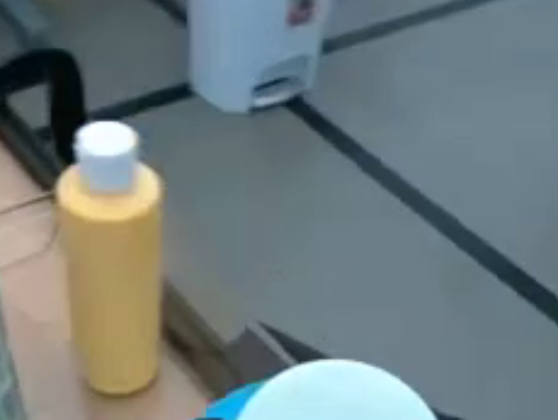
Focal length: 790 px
**Question:** In the real world, how wide is the yellow bottle?
A. 1.8 in
B. 0.8 in
**Answer:** A

**Question:** How much distance separates the camera from the yellow bottle?
A. 14.3 in
B. 28.5 in
C. 56.6 in
D. 7.2 in
**Answer:** A

